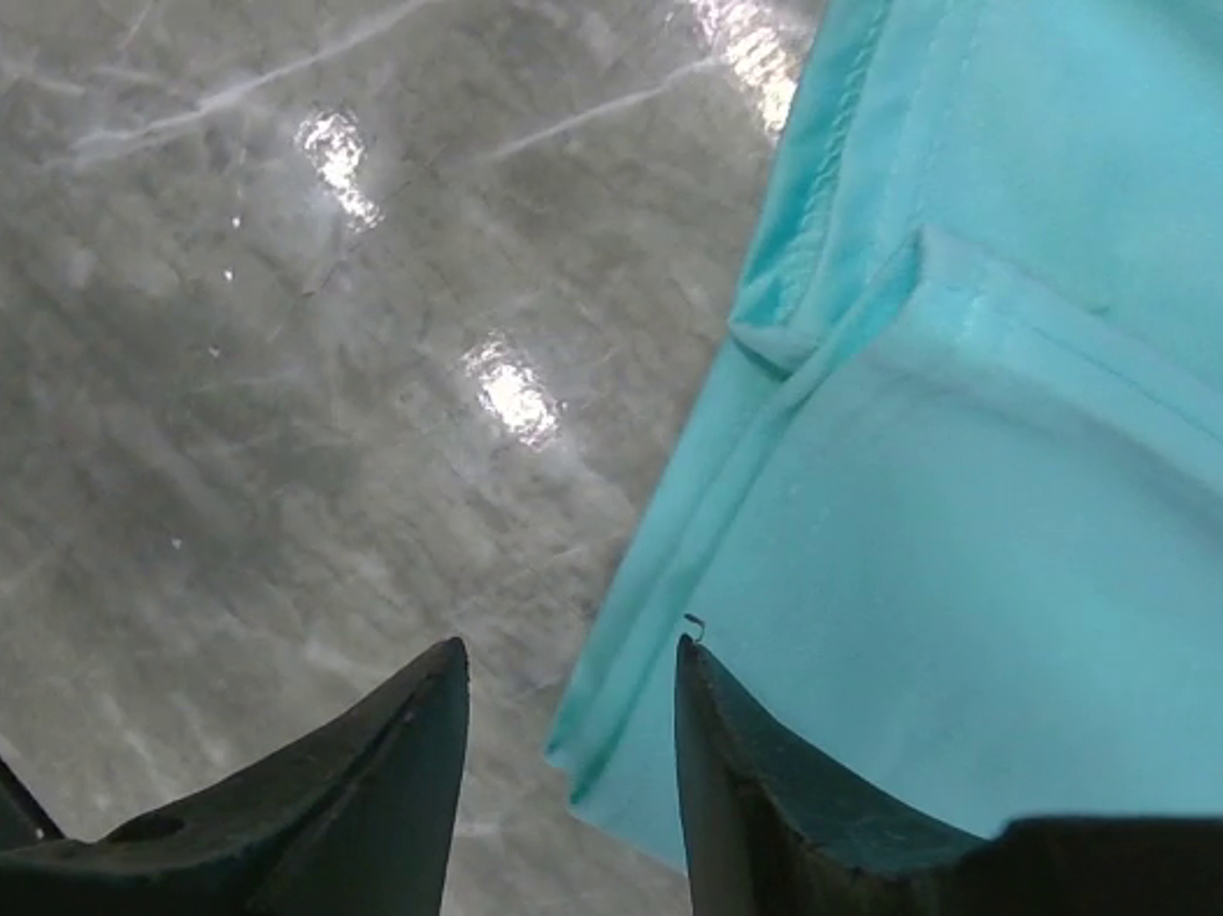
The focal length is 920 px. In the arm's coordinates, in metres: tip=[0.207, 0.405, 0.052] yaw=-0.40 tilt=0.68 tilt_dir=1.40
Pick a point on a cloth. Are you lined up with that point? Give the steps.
Cloth: pixel (987, 512)
Spot straight below the gripper: (608, 605)
Error right in the image ~ 0.069 m
Error up in the image ~ 0.023 m
Image right, in the arm's axes = (cos(yaw), sin(yaw)) = (cos(-0.40), sin(-0.40)) = (0.921, -0.389)
Image up, in the arm's axes = (-sin(yaw), cos(yaw)) = (0.389, 0.921)
Move = error right * image right + error up * image up = 0.069 * (0.921, -0.389) + 0.023 * (0.389, 0.921) = (0.072, -0.006) m
Goal = tip + move = (0.207, 0.405) + (0.072, -0.006) = (0.279, 0.399) m
Length of the move = sqrt(0.072**2 + (-0.006)**2) = 0.072 m
Lined up (within 0.02 m)? 0.072 >= 0.02, so no
